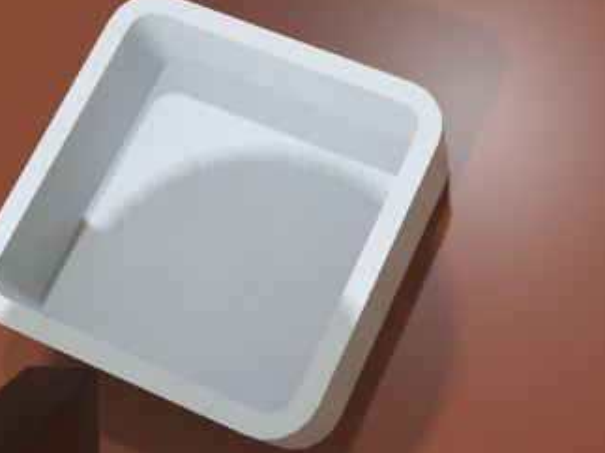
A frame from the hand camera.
Estimate, in the real 3D scene, the distance from the point at (523, 14) to the point at (519, 317).
Answer:
Roughly 97 millimetres.
How far from the point at (270, 431) is the tray @ (218, 218)?
Answer:
Around 76 millimetres, point to point.
Estimate, in the real 3D scene, the distance from the point at (132, 81) to the point at (553, 169).
Answer:
It comes to 129 millimetres.
